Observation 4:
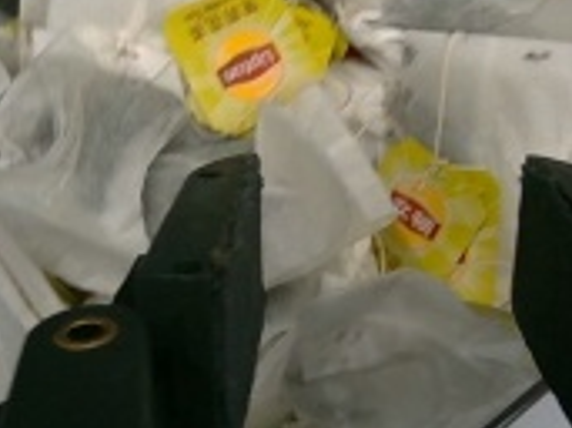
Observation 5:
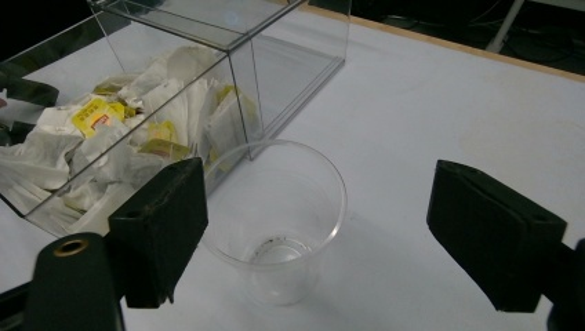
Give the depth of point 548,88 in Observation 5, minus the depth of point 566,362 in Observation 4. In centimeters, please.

23.3 cm

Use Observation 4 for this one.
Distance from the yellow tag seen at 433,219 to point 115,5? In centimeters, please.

8.5 cm

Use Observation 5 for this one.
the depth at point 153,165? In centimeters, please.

18.3 cm

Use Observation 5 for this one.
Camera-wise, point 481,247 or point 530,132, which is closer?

point 481,247

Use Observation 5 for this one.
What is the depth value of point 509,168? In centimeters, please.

25.6 cm

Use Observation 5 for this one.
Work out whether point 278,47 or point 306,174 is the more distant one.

point 278,47

